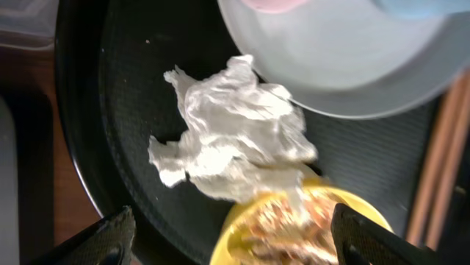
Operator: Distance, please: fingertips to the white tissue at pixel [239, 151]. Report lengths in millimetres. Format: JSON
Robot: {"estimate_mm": 48}
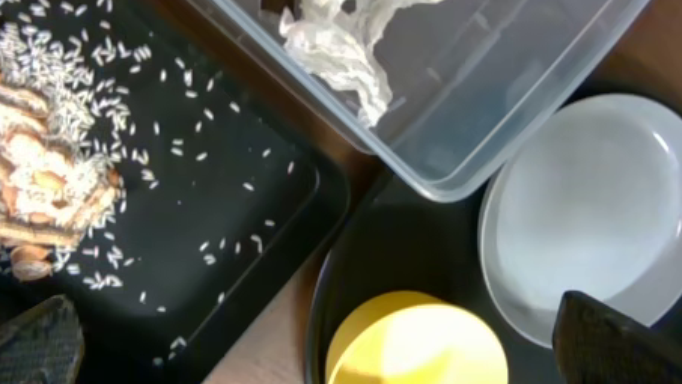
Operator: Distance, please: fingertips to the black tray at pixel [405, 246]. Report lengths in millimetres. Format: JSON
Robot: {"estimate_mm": 248}
